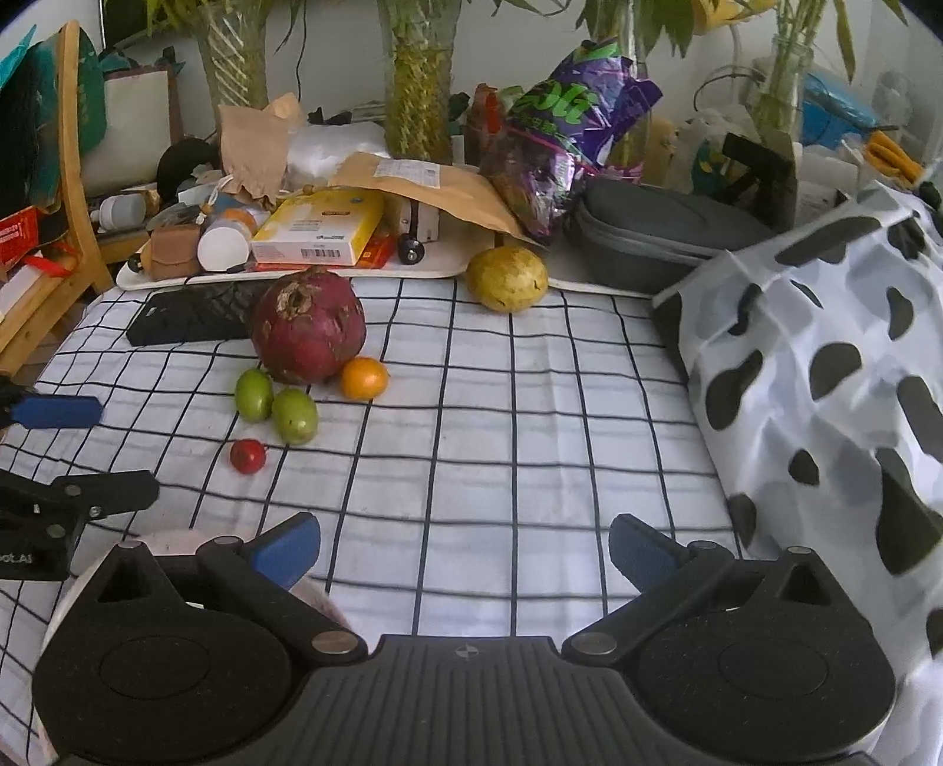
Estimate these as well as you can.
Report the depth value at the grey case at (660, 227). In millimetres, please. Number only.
309
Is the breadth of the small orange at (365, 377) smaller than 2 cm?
Nope.
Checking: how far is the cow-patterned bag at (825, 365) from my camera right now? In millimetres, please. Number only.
227
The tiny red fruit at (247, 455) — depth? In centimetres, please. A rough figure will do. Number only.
24
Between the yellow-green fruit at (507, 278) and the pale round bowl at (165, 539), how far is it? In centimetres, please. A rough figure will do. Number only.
28
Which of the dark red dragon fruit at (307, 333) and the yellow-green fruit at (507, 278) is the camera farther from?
yellow-green fruit
